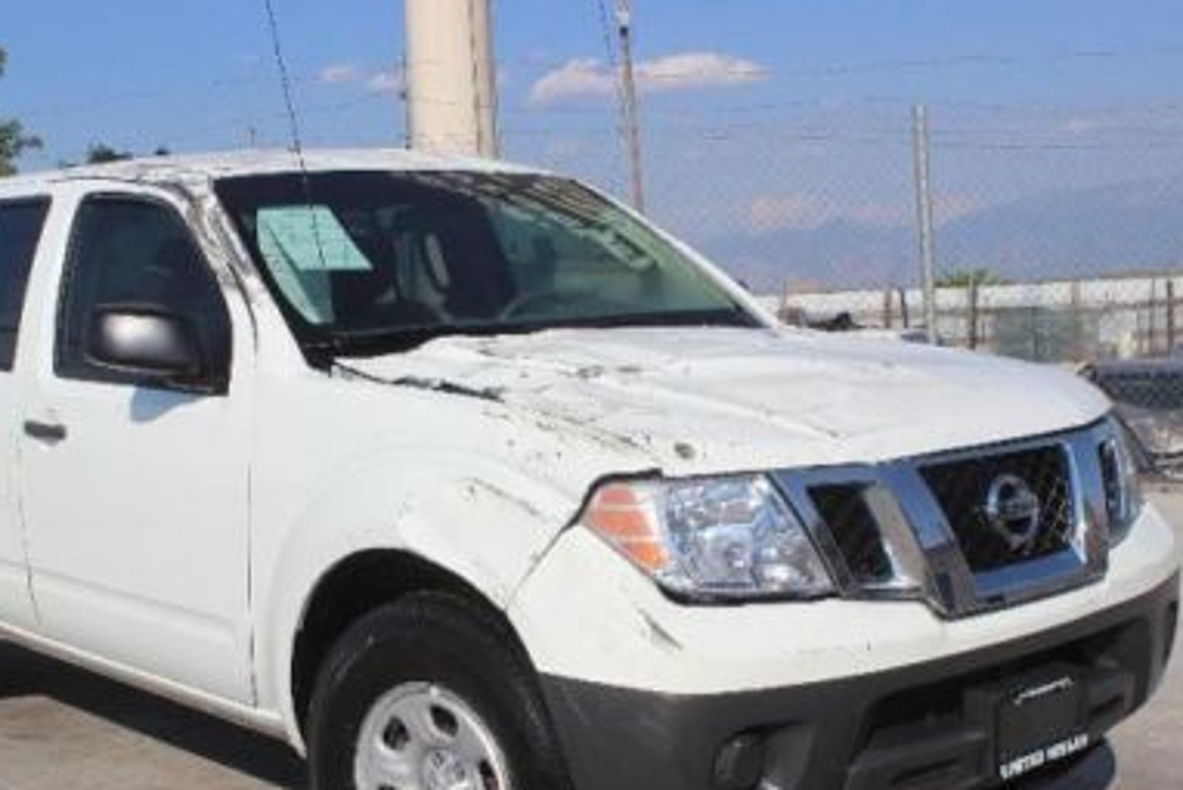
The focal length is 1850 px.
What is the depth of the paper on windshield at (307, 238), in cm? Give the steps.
Opposite edges: (258, 245), (358, 246)
Physical size ~ 26.0 cm
Size in the image = sqrt((358 - 258)**2 + (246 - 245)**2) = 100 px
Distance from the camera = focal length * physical size / size in the image = 1850 * 26.0 / 100 = 481.0 cm
